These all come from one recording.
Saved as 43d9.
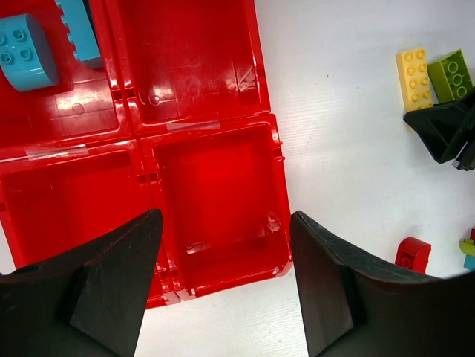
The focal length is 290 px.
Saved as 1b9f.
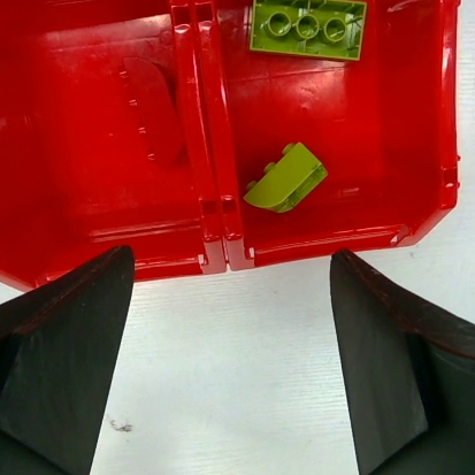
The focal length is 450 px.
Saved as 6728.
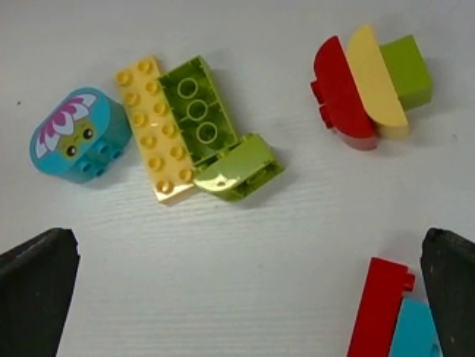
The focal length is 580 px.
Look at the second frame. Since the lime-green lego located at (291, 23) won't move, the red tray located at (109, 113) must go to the right in the image to meet it.
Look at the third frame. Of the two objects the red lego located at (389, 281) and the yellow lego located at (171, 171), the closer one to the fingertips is the red lego.
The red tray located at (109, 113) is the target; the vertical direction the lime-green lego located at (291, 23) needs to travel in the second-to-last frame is down.
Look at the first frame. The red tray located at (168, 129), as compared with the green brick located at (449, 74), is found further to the left in the image.
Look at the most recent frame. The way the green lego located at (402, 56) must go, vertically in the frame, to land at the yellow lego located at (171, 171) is down.
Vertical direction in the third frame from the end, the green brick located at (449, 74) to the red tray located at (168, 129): down.
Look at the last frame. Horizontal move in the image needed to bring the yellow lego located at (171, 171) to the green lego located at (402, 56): right.
